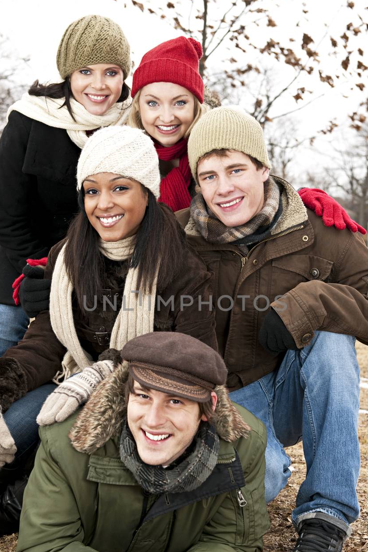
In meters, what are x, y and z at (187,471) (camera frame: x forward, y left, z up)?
(2.40, -0.01, -0.69)

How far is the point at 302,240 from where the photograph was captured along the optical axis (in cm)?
323

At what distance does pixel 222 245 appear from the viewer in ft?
10.7

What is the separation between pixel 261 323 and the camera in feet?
10.5

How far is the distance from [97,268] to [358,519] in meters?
1.79

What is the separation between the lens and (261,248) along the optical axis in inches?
127

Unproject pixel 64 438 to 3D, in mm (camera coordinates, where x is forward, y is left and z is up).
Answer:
(2496, 434, -591)

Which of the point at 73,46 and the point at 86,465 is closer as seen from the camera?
the point at 86,465

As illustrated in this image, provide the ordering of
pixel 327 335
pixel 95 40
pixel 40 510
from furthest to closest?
pixel 95 40 > pixel 327 335 > pixel 40 510

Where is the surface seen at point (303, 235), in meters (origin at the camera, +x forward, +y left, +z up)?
(3.23, -0.56, 0.19)

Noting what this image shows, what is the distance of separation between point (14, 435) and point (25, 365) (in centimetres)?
30

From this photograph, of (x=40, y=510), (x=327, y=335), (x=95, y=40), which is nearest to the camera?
(x=40, y=510)

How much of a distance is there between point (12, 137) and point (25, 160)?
0.17 metres

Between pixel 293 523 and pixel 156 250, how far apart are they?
131 cm

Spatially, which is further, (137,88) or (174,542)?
(137,88)

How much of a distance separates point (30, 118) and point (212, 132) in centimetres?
116

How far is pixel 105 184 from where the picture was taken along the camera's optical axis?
294cm

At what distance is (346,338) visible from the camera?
299cm

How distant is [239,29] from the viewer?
6754 millimetres

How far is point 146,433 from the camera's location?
2.39m

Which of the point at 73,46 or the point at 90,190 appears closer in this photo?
the point at 90,190

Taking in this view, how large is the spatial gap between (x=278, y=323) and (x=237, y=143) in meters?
0.85

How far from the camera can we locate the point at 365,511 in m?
3.45
